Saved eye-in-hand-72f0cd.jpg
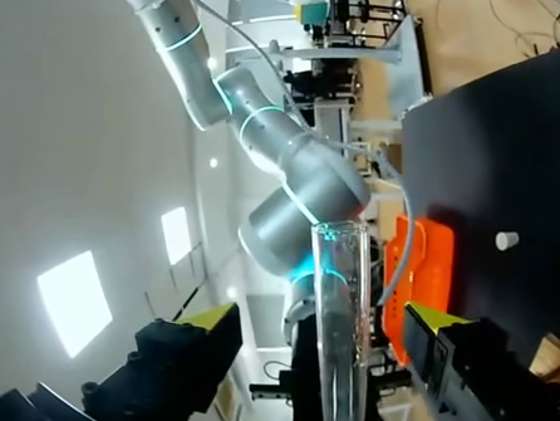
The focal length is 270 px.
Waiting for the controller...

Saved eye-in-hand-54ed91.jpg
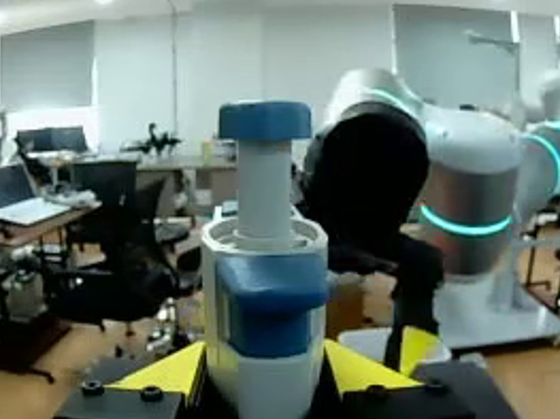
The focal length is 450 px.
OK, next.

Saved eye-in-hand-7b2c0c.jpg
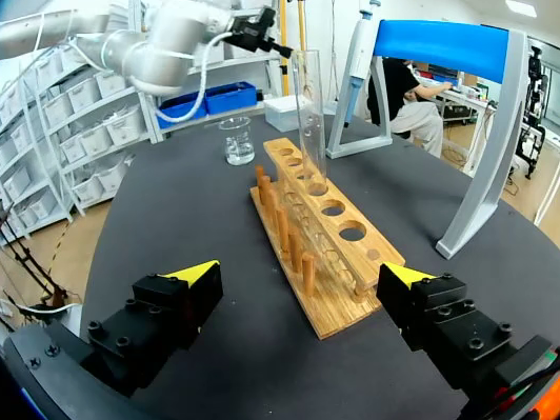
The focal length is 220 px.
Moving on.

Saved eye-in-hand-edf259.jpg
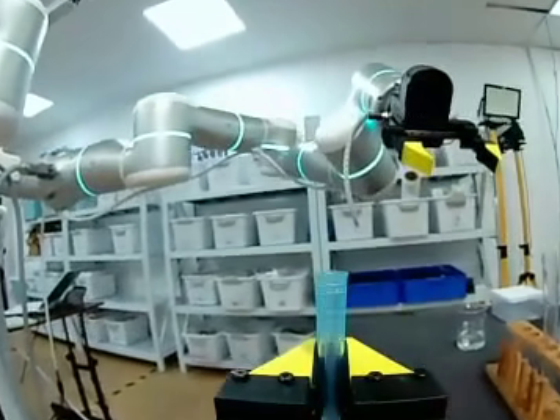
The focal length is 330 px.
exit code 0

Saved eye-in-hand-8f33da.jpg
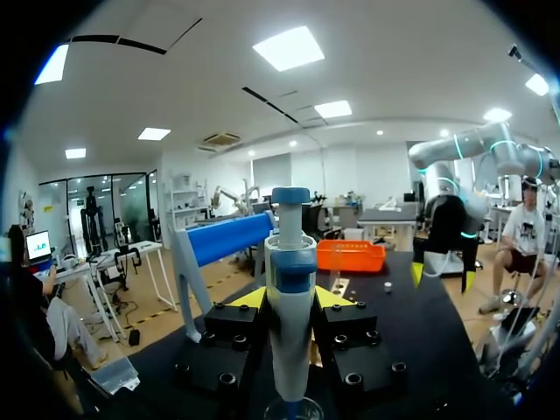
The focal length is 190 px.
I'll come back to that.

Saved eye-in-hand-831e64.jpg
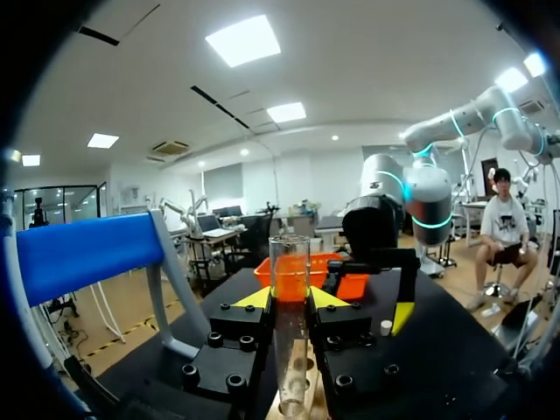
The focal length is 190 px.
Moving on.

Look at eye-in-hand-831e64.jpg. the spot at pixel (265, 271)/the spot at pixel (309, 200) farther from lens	the spot at pixel (309, 200)
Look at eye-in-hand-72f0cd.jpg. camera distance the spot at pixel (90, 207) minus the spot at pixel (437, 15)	0.44 metres
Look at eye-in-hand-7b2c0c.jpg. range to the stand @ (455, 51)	0.14 metres
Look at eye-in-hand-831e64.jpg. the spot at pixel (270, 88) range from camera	2.10 metres
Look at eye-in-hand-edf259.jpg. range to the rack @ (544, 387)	0.22 metres
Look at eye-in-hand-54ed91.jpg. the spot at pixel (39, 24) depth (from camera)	4.82 metres
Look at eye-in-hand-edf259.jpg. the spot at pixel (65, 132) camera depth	3.80 metres
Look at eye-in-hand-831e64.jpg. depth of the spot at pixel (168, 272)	0.21 metres
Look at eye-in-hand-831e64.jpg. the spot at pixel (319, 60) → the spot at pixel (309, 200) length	3.87 metres
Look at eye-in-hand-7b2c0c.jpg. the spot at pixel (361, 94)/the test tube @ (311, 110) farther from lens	the spot at pixel (361, 94)
